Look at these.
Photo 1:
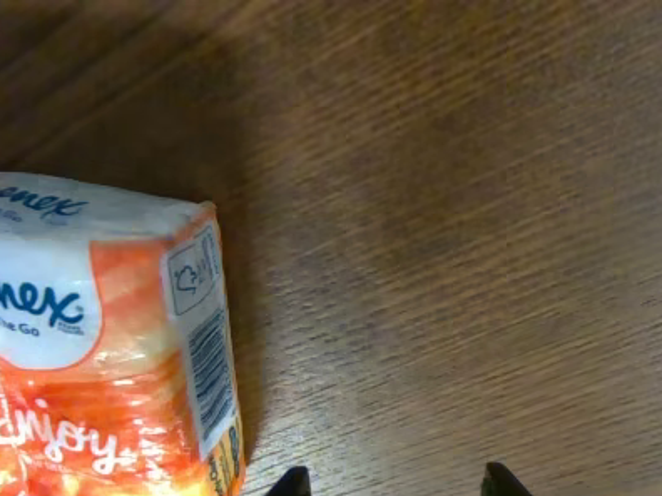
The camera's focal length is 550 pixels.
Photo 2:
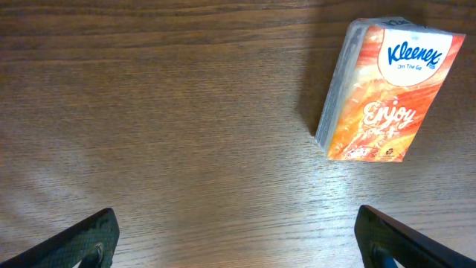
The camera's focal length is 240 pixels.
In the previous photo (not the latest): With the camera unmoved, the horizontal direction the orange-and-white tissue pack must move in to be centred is right.
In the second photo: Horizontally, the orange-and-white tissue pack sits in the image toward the right.
